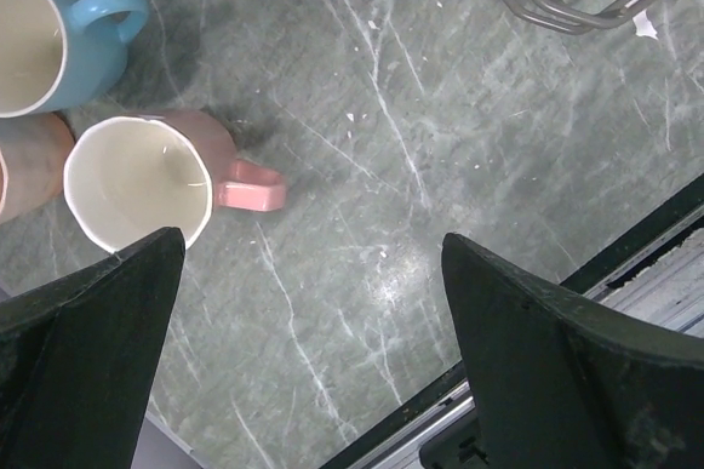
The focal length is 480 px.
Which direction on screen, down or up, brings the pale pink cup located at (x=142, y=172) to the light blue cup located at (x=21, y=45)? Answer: Up
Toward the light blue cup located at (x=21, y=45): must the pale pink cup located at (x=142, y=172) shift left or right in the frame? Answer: Left
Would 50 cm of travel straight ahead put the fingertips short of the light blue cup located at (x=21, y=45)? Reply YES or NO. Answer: NO
